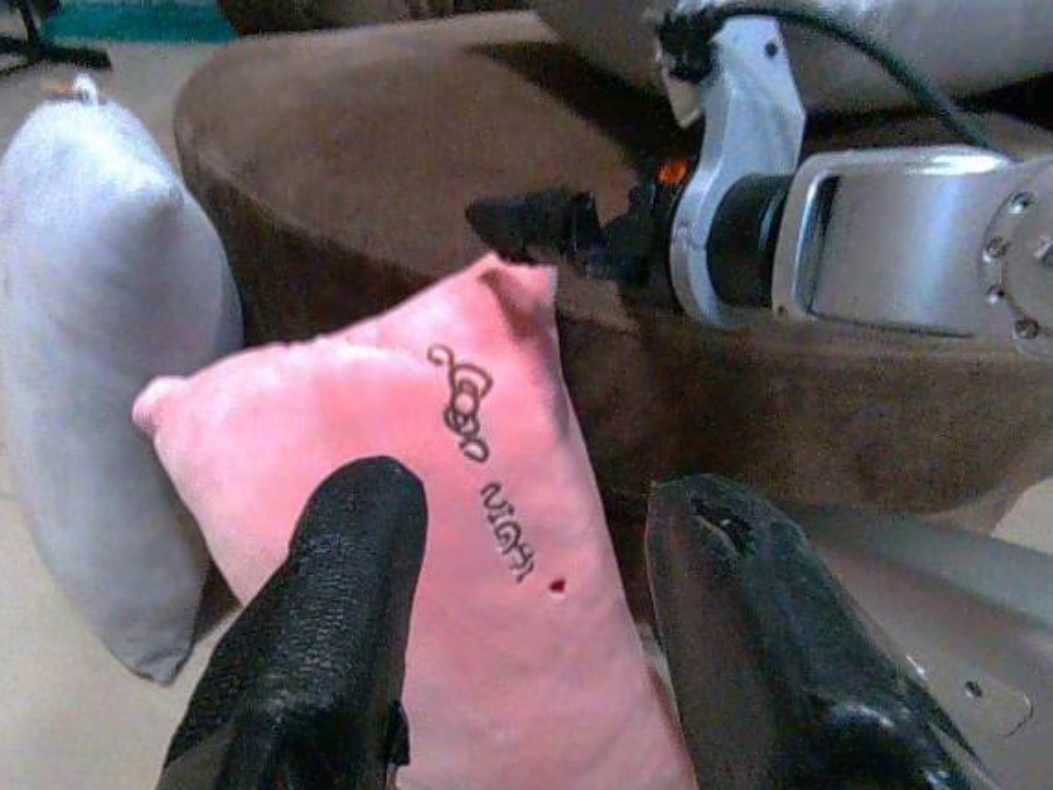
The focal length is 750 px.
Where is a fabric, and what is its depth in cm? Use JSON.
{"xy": [115, 290], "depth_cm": 43.3}
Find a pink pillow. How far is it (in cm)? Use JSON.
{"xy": [543, 735], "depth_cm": 43.6}
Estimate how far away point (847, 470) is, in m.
0.450
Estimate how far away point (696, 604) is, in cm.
8.1
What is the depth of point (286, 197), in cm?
46.0
